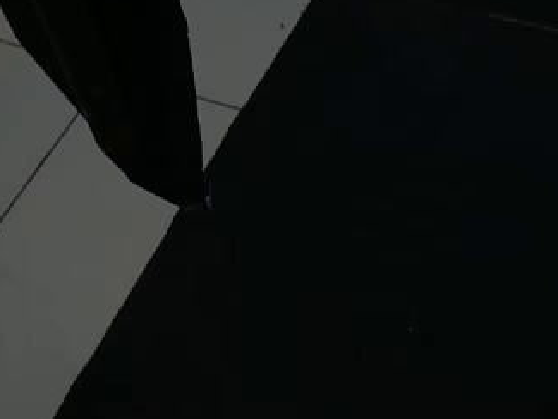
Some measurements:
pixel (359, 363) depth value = 527mm.
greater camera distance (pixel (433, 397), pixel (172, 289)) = Pixel (172, 289).
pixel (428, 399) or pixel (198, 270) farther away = Pixel (198, 270).
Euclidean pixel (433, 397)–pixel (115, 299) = 294mm.
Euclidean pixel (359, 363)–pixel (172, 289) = 182mm.
